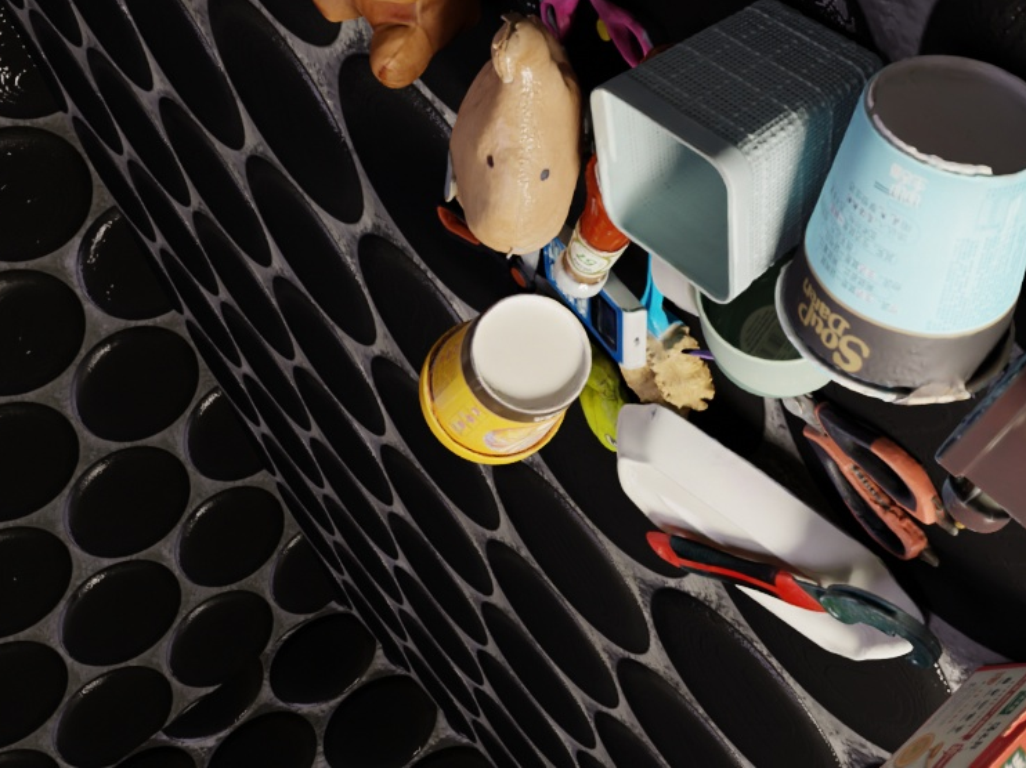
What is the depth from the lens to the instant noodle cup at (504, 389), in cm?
97.0
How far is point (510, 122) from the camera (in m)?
0.715
